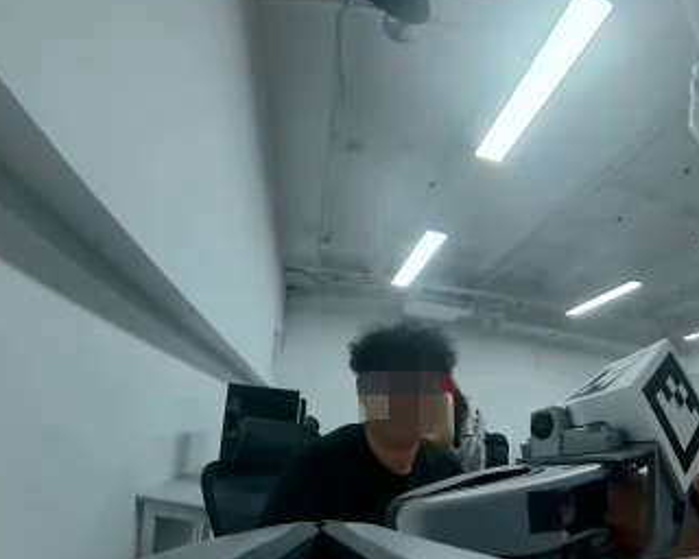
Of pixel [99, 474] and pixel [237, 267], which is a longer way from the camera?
Pixel [237, 267]
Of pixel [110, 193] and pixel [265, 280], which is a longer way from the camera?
Pixel [265, 280]
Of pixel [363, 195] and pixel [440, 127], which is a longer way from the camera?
Pixel [363, 195]
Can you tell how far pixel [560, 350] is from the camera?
Approximately 6.06 meters
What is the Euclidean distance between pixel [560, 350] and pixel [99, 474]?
Approximately 7.41 meters
